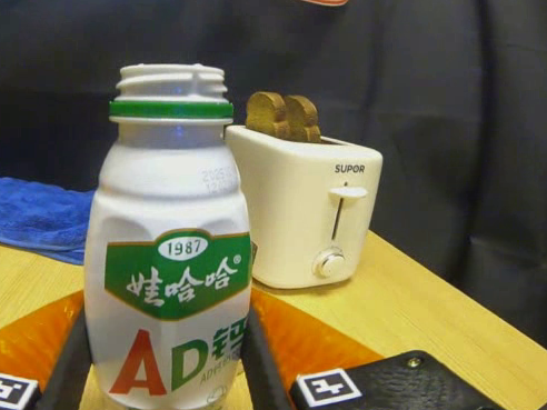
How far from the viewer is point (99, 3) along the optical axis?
359 mm

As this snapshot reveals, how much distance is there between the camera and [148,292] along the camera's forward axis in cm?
9.3

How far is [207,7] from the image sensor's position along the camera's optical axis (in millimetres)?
417

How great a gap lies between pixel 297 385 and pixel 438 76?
629 millimetres

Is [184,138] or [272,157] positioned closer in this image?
[184,138]

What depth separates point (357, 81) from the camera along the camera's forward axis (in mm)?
552

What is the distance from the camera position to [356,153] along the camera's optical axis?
0.323 meters

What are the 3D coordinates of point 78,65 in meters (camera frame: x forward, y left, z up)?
(0.386, 0.255, 0.210)

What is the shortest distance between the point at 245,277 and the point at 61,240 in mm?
306

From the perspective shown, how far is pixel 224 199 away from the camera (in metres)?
0.102

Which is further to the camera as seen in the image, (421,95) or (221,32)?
(421,95)

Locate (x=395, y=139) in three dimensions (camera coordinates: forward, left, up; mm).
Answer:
(598, -221, 118)

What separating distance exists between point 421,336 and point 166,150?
321 mm

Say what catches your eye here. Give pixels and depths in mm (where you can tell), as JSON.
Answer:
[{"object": "water bottle", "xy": [170, 253]}, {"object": "toaster", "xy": [307, 203], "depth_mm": 320}]

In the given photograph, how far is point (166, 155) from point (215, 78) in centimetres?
2.9

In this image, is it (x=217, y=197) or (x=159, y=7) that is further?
(x=159, y=7)

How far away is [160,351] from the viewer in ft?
0.329

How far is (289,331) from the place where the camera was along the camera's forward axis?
11.9 cm
